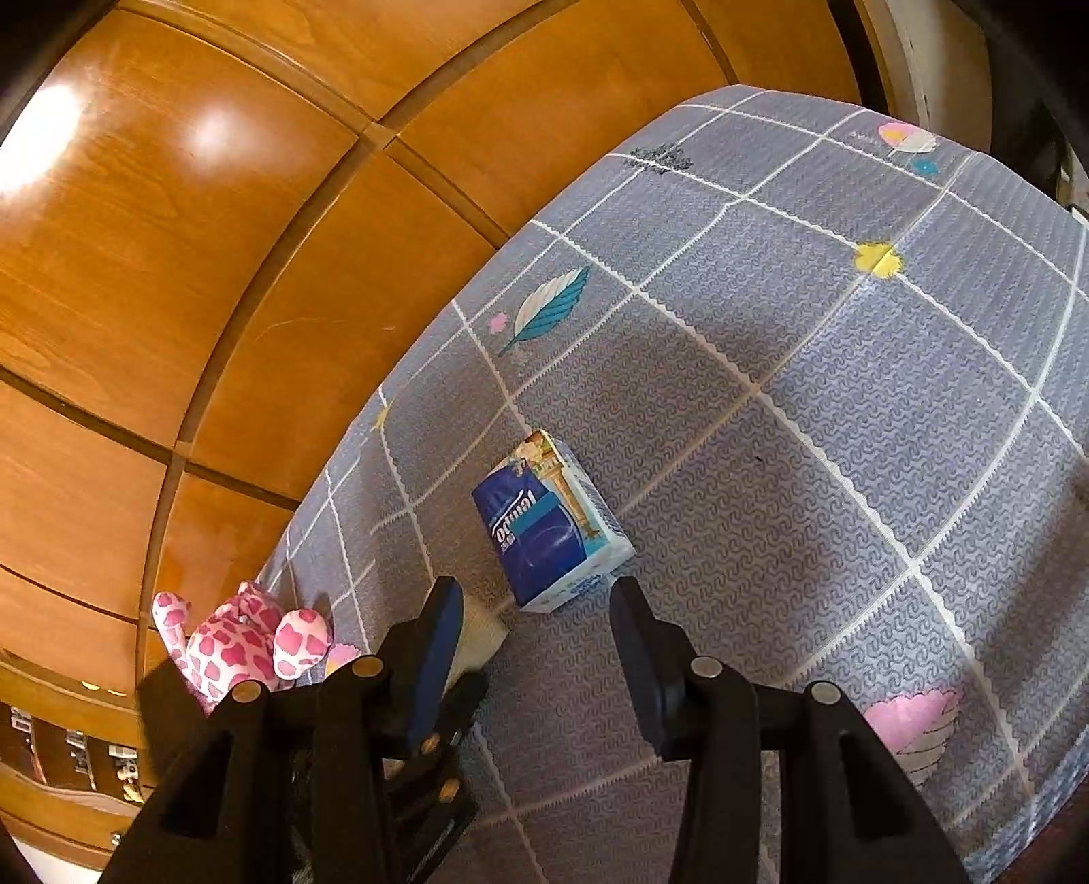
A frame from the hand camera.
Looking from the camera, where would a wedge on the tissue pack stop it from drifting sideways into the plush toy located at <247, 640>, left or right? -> left
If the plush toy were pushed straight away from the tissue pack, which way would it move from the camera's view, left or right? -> left
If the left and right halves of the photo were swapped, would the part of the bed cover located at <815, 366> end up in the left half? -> yes
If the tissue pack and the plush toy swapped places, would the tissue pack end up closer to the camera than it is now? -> no
